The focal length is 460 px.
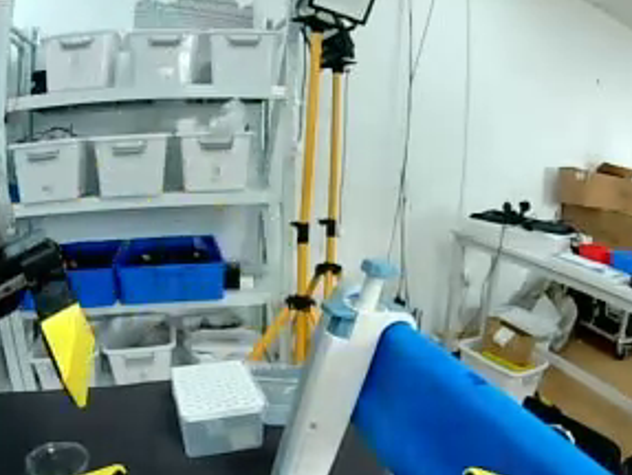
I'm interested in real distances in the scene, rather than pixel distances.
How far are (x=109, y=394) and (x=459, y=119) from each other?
2576 mm

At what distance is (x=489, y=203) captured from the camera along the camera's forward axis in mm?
2898

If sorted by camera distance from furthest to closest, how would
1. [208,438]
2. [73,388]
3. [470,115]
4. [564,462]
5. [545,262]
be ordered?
[470,115] > [545,262] > [208,438] > [73,388] > [564,462]

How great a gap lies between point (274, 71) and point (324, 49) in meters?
0.237

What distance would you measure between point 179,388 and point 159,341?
158.2 centimetres

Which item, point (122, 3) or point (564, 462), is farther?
point (122, 3)

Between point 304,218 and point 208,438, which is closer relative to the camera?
point 208,438

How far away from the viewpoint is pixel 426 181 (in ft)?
8.860

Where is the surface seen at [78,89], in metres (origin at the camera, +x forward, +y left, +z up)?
(1.535, 0.878, 0.594)

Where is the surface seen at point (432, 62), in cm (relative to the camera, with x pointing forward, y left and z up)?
(257.9, -68.8, 105.8)

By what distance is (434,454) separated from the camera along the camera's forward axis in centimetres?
19.1

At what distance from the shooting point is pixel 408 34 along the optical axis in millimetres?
2495

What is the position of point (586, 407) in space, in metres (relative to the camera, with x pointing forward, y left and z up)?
(1.978, -1.410, -0.815)

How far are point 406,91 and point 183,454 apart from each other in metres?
2.423

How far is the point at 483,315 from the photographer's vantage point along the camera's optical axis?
2557 mm

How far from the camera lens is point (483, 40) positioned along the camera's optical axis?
8.757 ft

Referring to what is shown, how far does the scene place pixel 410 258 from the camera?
9.048 ft

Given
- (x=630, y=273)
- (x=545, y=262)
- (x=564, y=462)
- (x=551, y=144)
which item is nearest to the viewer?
(x=564, y=462)

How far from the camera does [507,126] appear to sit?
111.82 inches

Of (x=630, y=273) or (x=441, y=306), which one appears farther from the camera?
(x=441, y=306)

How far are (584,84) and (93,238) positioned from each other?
348.9 cm

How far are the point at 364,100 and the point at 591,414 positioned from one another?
2.037m

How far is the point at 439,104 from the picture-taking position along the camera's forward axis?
263.8 centimetres
